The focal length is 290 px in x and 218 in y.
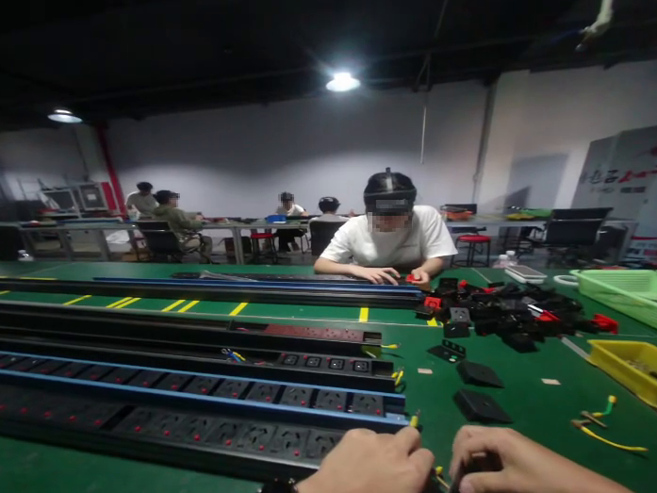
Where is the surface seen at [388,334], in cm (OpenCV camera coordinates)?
(14.4, 28.6, 70.7)

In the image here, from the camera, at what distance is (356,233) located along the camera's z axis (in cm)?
129.7

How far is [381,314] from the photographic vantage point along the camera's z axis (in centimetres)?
81.5

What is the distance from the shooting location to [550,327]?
711 mm

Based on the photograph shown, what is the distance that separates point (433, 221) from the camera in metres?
1.225

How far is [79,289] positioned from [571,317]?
1607 mm

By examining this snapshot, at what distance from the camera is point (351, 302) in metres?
0.878

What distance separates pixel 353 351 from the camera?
1.829ft

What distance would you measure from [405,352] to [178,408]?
17.26 inches

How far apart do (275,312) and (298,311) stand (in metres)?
0.070

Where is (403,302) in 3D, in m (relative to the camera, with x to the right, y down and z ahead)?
(0.211, 0.217, 0.846)

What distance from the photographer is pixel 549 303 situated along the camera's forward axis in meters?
0.819

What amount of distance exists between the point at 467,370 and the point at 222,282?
81.9 cm

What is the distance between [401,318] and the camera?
78.8 centimetres

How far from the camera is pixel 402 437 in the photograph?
308mm

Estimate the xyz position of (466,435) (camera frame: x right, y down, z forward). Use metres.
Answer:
(0.170, 0.310, 0.352)
